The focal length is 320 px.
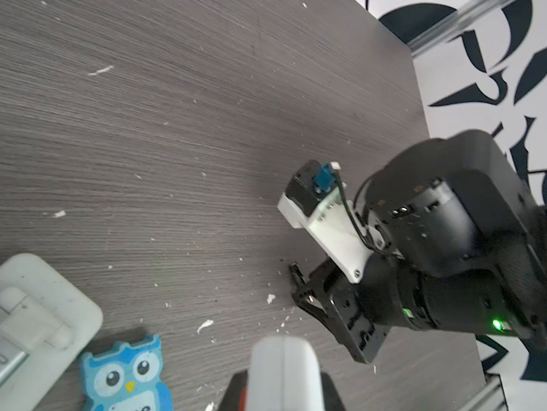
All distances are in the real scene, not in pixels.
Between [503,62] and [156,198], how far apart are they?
780 millimetres

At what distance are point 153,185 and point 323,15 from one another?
428 millimetres

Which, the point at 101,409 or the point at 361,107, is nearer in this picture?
the point at 101,409

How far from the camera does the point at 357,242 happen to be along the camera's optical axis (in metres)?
0.265

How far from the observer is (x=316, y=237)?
26.0cm

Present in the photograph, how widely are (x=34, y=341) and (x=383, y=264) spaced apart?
9.06 inches

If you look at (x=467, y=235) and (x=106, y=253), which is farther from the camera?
(x=106, y=253)

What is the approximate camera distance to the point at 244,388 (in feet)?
0.278

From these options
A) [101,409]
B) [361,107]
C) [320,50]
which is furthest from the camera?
[361,107]

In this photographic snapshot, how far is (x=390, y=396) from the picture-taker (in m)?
0.412

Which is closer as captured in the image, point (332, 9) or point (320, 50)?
point (320, 50)

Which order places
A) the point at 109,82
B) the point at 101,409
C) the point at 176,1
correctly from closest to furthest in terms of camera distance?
the point at 101,409, the point at 109,82, the point at 176,1

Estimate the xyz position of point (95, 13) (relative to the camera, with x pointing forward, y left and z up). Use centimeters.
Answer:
(27.7, 15.0, 15.2)

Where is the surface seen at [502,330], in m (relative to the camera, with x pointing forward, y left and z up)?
(0.187, -0.134, -0.068)

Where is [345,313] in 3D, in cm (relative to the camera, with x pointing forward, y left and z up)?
(25.0, -5.6, -7.8)

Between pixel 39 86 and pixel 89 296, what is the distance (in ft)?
0.476

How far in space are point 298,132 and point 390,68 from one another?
0.378m

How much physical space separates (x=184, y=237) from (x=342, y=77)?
0.387m

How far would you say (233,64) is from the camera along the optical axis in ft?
1.220

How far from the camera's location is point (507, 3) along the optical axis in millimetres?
696

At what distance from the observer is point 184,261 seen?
27.5 centimetres

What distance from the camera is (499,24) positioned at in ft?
2.308

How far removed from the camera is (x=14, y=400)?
0.585 feet
